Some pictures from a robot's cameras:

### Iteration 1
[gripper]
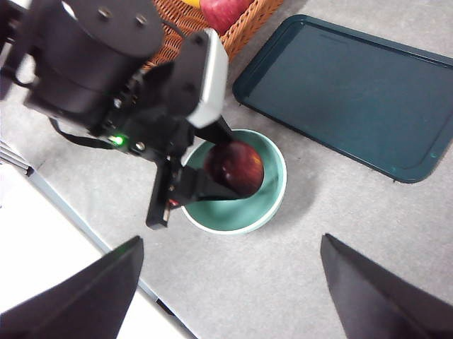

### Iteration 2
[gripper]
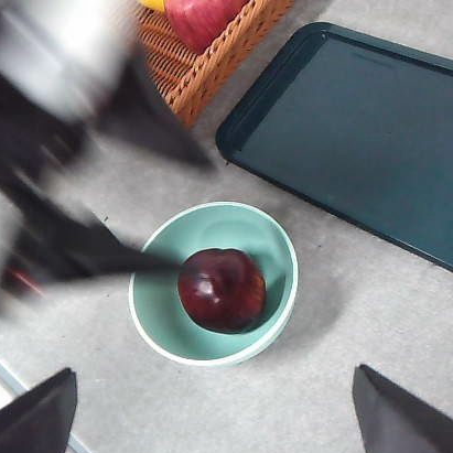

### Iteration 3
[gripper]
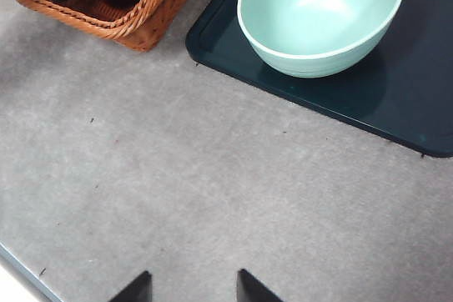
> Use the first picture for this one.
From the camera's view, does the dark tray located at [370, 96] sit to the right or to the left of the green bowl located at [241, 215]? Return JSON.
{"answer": "right"}
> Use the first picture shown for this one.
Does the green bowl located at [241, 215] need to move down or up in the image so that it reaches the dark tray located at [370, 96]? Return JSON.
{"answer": "up"}
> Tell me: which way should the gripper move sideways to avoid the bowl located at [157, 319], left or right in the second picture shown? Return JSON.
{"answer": "right"}
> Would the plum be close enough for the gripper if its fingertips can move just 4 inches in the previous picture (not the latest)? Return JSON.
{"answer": false}
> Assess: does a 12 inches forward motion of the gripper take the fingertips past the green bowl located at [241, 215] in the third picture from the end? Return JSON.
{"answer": true}
